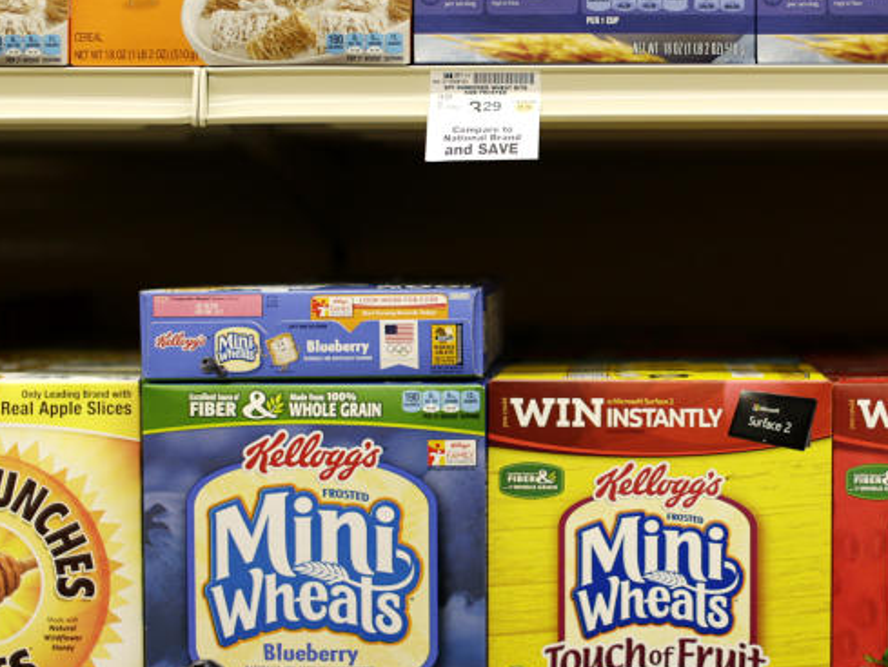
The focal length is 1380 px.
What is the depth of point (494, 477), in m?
0.781
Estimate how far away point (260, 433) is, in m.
0.780
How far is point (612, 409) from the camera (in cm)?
78.3
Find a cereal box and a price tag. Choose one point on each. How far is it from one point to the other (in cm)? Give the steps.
Cereal box: pixel (315, 333), depth ≈ 78.1 cm
Price tag: pixel (485, 117), depth ≈ 77.3 cm
Difference across the image ≈ 15.6 cm
Depth difference = 78.1 - 77.3 = 0.8 cm
Straight-line distance = sqrt(difference across the image^2 + depth difference^2) = sqrt(15.6^2 + 0.8^2) = 15.6 cm
